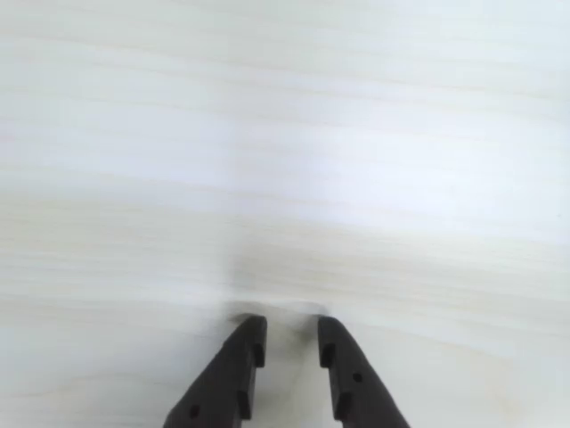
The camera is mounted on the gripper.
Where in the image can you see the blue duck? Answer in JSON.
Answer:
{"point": null}
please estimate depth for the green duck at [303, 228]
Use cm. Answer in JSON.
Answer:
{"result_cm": null}
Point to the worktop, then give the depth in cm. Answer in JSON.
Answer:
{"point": [285, 134], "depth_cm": 12.0}
